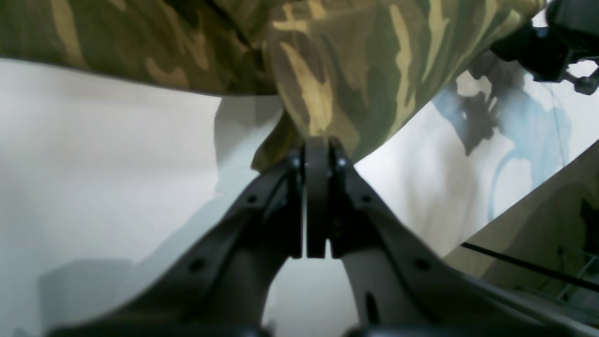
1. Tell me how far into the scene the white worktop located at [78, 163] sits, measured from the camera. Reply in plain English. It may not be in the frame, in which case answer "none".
Judging by eye, the white worktop located at [78, 163] is 17.8cm from the camera.
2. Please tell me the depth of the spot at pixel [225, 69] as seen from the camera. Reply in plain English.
Judging by eye, the spot at pixel [225, 69] is 20.1cm from the camera.
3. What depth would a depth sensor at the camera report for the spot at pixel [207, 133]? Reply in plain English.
From the viewpoint of this photo, the spot at pixel [207, 133] is 19.8cm away.
